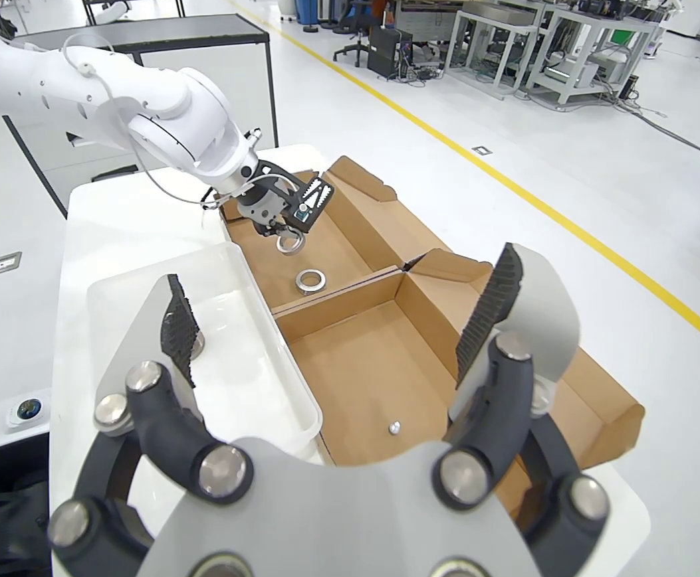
pixel (405, 449) distance from lens - 15.8 in
pixel (562, 159) distance to camera - 91.4 in
depth reading for pixel (228, 50) - 34.0 in
pixel (66, 470) depth - 14.1 in
camera-to-pixel (425, 358) distance - 18.9 in
Euclidean distance pixel (425, 358) to pixel (405, 449) - 5.0 in
